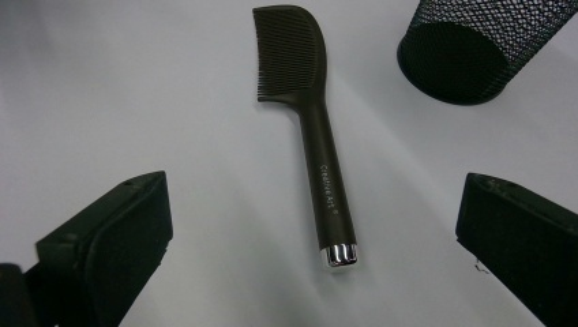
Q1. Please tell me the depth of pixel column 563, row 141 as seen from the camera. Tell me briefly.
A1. Estimated at 19.9 centimeters.

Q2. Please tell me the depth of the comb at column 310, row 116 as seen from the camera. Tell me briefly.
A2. Estimated at 18.4 centimeters.

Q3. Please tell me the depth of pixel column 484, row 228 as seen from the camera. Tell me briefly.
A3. Estimated at 8.2 centimeters.

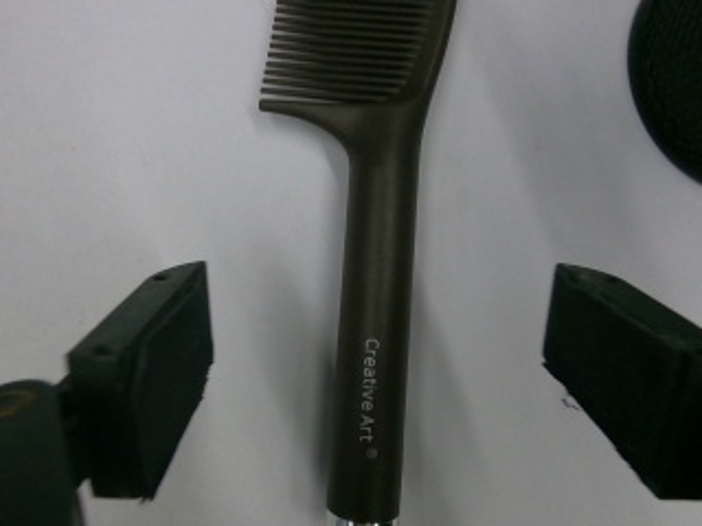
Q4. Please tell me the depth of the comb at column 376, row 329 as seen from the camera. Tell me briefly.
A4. Estimated at 11.7 centimeters.

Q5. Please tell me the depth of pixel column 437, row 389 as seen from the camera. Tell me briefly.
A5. Estimated at 13.9 centimeters.

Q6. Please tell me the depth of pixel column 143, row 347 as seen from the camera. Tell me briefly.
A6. Estimated at 6.7 centimeters.

